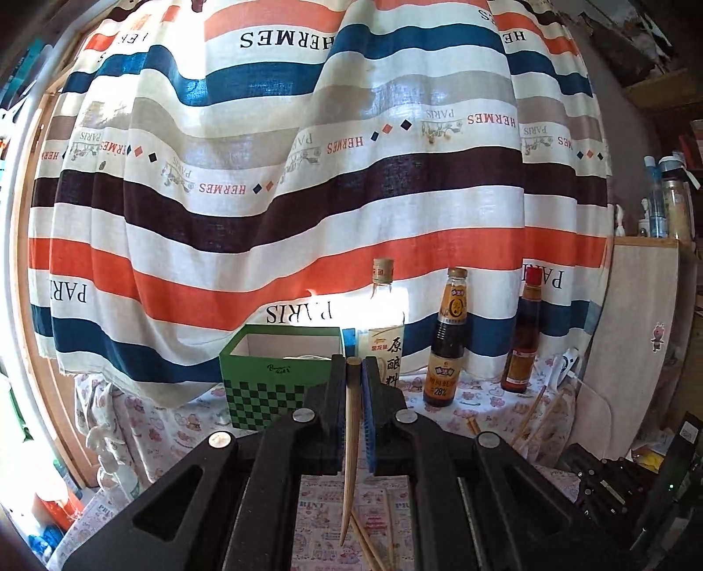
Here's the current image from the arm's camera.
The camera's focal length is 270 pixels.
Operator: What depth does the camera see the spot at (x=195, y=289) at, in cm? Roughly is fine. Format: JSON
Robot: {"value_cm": 40}
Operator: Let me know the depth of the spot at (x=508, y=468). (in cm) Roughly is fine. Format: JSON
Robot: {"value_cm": 5}
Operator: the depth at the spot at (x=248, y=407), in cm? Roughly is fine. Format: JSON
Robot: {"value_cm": 35}
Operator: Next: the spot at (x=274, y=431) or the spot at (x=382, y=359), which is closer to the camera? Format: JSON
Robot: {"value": "spot at (x=274, y=431)"}
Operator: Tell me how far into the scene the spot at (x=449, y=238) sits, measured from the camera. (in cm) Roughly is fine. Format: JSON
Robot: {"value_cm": 42}
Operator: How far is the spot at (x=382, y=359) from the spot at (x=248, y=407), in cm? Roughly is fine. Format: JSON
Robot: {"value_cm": 21}
